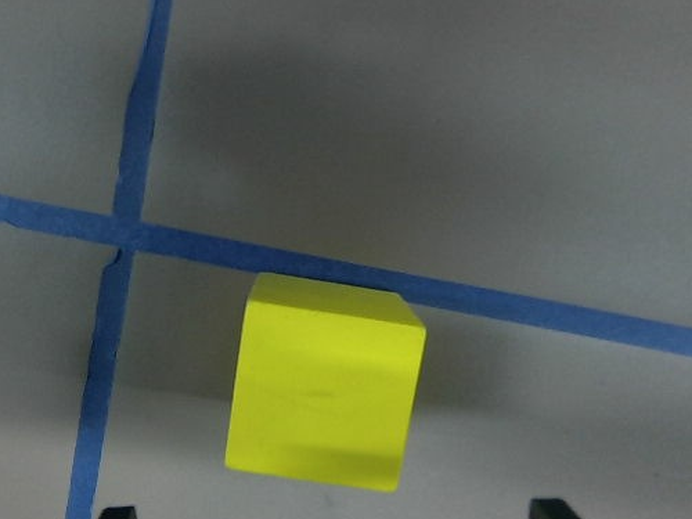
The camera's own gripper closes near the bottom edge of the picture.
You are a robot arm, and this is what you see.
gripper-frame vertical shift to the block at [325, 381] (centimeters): up: 3
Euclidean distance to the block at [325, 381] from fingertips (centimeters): 3
